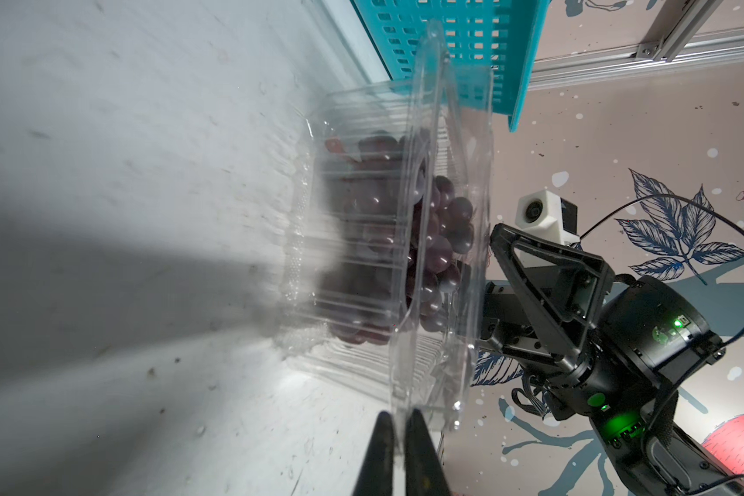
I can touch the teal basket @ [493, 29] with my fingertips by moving 0.054 metres to the right, 0.120 metres up and 0.140 metres forward.
